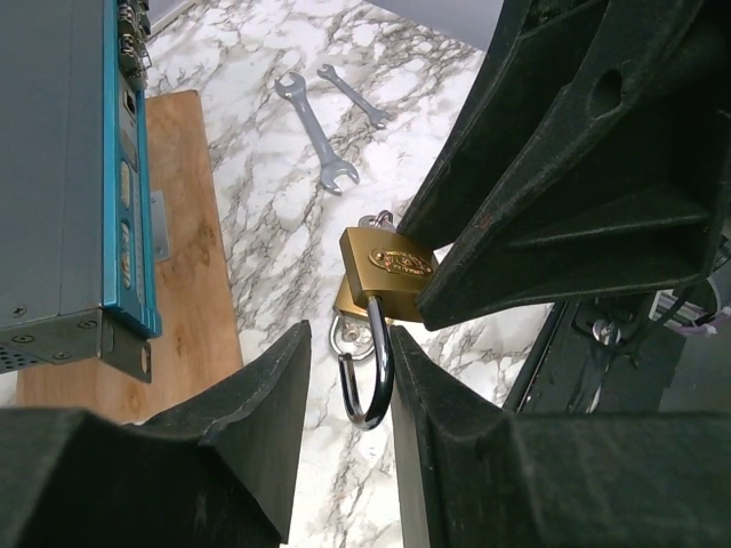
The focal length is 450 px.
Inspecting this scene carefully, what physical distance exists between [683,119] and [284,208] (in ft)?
1.611

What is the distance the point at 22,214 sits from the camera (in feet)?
0.590

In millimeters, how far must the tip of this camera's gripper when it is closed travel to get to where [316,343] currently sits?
341

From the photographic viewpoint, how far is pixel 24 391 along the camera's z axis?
0.443 m

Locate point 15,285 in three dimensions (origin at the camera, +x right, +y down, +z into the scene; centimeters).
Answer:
(-13.3, 0.2, 16.6)

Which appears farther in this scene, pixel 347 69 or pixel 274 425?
pixel 347 69

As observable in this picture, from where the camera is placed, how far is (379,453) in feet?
1.427

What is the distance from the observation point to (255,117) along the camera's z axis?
621mm

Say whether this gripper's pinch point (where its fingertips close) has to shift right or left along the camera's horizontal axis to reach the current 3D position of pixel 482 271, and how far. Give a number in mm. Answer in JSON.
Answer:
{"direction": "right", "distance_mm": 39}

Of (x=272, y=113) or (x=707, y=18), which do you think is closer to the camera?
(x=707, y=18)

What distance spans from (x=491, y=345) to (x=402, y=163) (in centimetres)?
26.2

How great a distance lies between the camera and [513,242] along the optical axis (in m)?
0.121

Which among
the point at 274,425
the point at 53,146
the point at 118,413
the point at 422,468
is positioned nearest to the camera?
the point at 422,468

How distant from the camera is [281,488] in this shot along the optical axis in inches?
3.72

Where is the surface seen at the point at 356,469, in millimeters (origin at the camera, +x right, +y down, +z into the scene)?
(-11, 183, 428)

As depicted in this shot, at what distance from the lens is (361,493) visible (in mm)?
420

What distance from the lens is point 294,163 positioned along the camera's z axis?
58.7 cm

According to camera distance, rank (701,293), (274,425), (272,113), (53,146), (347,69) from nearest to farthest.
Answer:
(274,425) → (53,146) → (701,293) → (272,113) → (347,69)

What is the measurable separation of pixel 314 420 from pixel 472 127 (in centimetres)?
37.1

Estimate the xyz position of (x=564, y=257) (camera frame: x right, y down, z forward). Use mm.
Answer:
(57, -6, 129)

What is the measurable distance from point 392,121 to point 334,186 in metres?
0.137

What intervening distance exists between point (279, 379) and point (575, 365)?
454 mm

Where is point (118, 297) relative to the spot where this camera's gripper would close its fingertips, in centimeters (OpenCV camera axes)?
(-8.9, -1.2, 1.9)

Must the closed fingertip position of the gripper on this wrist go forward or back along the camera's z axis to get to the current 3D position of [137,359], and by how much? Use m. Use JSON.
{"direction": "forward", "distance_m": 0.036}

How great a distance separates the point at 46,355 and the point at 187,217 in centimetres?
37.4

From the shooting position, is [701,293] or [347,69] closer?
[701,293]

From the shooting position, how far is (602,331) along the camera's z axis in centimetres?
48.5
